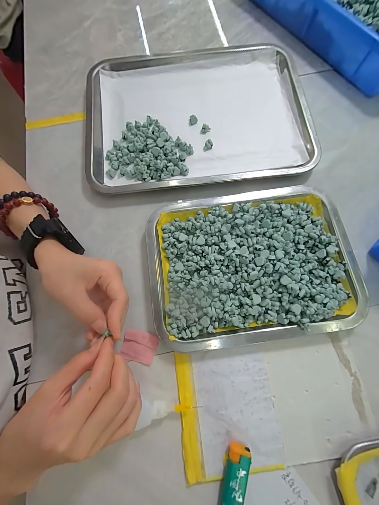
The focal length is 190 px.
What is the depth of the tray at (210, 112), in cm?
31.9
